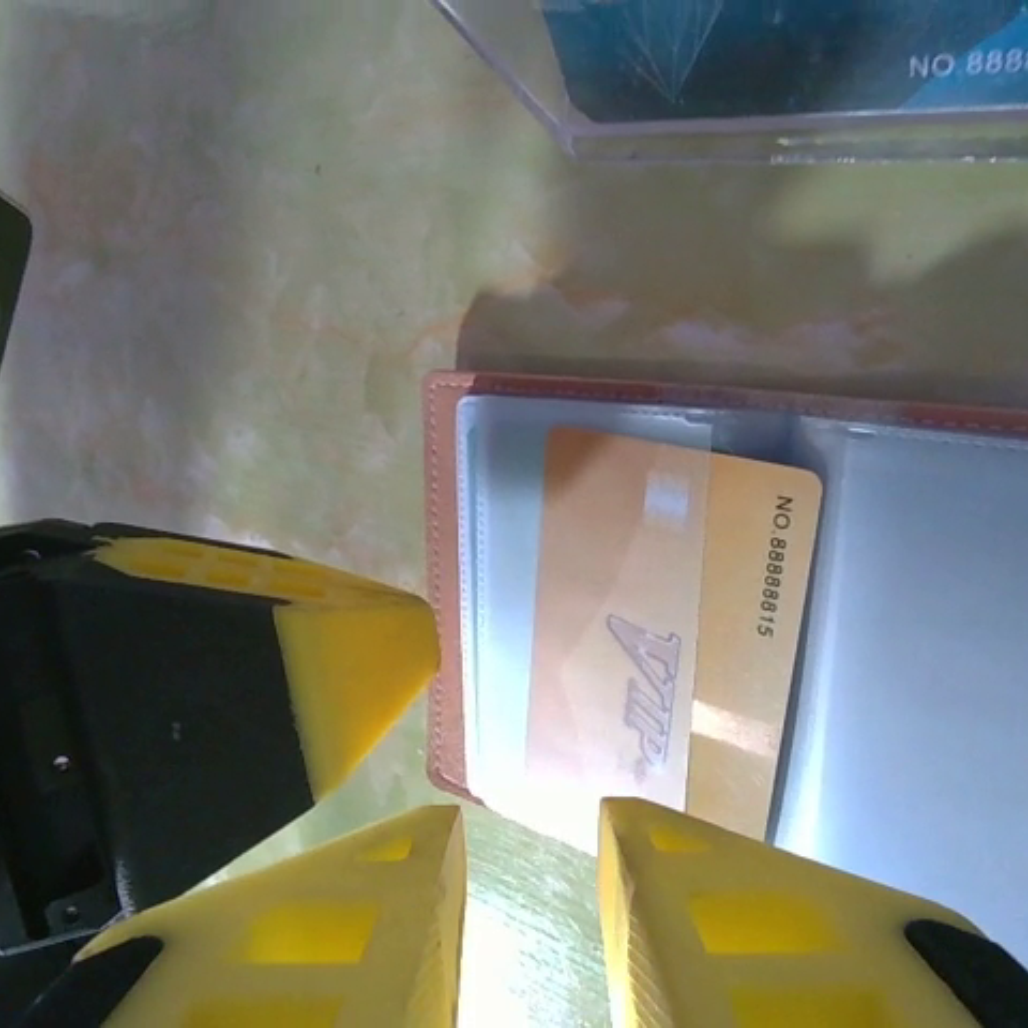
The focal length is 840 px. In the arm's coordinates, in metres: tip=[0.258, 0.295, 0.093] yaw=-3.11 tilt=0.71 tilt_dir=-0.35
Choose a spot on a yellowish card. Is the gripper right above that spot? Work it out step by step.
Yellowish card: at (671, 643)
Going straight down, the gripper lands at: (768, 664)
Gap right in the picture ≈ -0.019 m
Gap up in the picture ≈ 0.001 m
Picture right, in the arm's axes = (cos(yaw), sin(yaw)) = (cos(-3.11), sin(-3.11)) = (-1.000, -0.032)
Picture up, in the arm's axes = (-sin(yaw), cos(yaw)) = (0.032, -1.000)
Move = gap right · picture right + gap up · picture up = -0.019 · (-1.000, -0.032) + 0.001 · (0.032, -1.000) = (0.019, 0.000) m
Target = tip + move = (0.258, 0.295) + (0.019, 0.000) = (0.277, 0.295) m
Length of the move = √(0.019² + 0.000²) = 0.019 m
Lined up (within 0.02 m)? 0.019 < 0.02, so yes
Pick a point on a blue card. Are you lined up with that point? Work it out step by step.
Blue card: at (832, 54)
Going straight down, the gripper lands at: (768, 664)
Gap right in the picture ≈ 0.009 m
Gap up in the picture ≈ 0.094 m
Picture right, in the arm's axes = (cos(yaw), sin(yaw)) = (cos(-3.11), sin(-3.11)) = (-1.000, -0.032)
Picture up, in the arm's axes = (-sin(yaw), cos(yaw)) = (0.032, -1.000)
Move = gap right · picture right + gap up · picture up = 0.009 · (-1.000, -0.032) + 0.094 · (0.032, -1.000) = (-0.006, -0.094) m
Target = tip + move = (0.258, 0.295) + (-0.006, -0.094) = (0.252, 0.201) m
Length of the move = √((-0.006)² + (-0.094)²) = 0.094 m
Lined up (within 0.02 m)? 0.094 ≥ 0.02, so no
